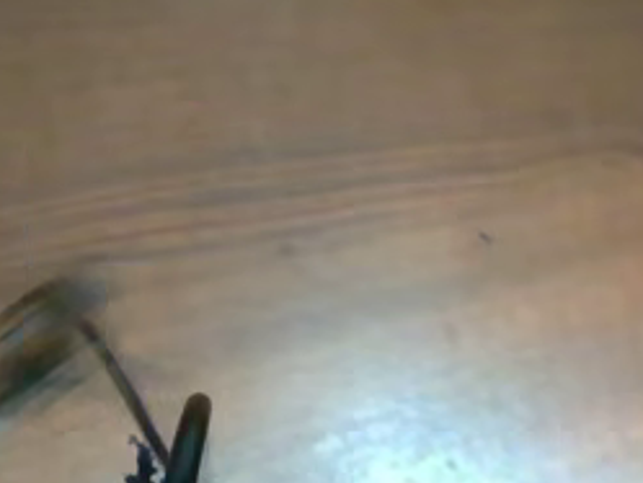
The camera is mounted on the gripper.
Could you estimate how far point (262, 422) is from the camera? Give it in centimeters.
42.3
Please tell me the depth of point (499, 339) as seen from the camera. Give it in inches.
20.7
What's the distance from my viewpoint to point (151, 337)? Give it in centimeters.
38.9
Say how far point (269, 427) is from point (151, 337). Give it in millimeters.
81
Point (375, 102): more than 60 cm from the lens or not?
No.
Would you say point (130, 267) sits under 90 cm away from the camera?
Yes.
